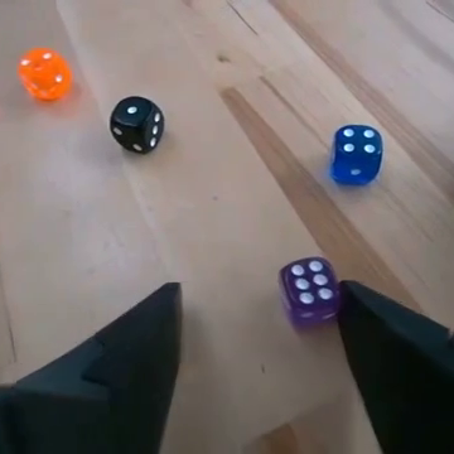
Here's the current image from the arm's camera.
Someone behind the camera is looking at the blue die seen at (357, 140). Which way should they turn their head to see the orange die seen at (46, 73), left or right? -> left
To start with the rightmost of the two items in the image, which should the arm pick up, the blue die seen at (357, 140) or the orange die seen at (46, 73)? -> the blue die
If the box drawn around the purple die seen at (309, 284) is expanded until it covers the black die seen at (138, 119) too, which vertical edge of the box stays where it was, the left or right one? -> right
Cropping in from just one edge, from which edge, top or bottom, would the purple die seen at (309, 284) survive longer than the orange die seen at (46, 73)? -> top
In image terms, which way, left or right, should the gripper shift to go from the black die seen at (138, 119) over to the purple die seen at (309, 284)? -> right
